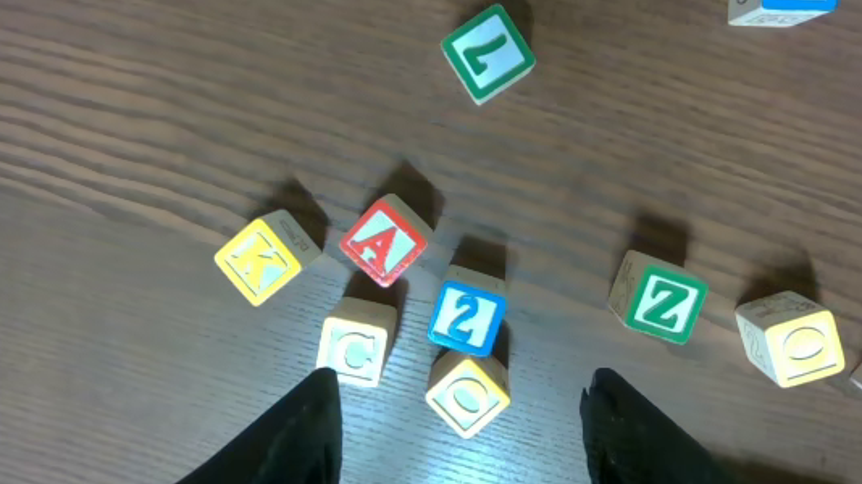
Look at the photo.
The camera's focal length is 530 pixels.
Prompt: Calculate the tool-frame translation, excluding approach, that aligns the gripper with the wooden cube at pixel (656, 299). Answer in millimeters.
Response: right 87 mm, then down 62 mm

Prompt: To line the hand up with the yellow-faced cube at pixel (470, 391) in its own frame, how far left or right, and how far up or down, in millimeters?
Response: right 7 mm, then down 105 mm

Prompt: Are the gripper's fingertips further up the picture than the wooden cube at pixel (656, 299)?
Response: no

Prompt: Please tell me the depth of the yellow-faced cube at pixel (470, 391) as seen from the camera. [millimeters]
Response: 239 mm

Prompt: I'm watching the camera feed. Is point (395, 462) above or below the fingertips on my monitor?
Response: below

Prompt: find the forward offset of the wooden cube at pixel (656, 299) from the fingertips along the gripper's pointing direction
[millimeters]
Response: 118 mm

